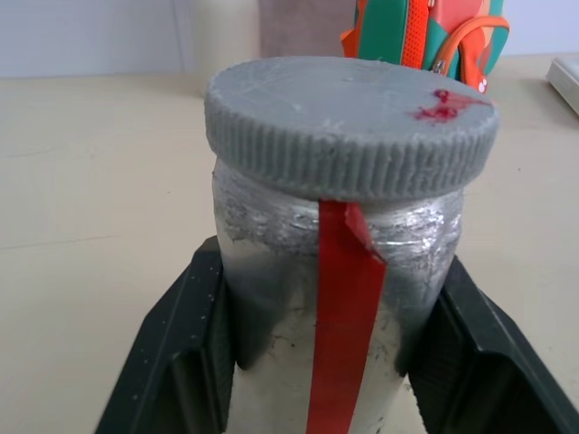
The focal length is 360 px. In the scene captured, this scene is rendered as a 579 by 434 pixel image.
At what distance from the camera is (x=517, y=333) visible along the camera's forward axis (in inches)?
2.36

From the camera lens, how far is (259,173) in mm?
54

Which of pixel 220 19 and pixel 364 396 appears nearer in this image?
pixel 364 396

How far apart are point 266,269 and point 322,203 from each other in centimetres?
1.5

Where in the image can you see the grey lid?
(349,111)

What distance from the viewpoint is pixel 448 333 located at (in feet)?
0.204

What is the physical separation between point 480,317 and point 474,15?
0.367m

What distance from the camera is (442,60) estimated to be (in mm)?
331

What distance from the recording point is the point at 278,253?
0.057m

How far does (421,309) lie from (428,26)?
34.2cm

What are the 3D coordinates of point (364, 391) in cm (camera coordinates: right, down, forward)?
(1.4, 3.4, 6.9)

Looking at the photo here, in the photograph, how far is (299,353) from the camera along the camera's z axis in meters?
0.063

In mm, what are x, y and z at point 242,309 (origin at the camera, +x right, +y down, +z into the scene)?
(-9, 17, 67)

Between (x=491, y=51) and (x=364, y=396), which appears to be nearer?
(x=364, y=396)

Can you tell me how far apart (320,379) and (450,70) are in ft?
1.132

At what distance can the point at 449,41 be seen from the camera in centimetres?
32.2

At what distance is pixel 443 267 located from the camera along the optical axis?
2.43 inches
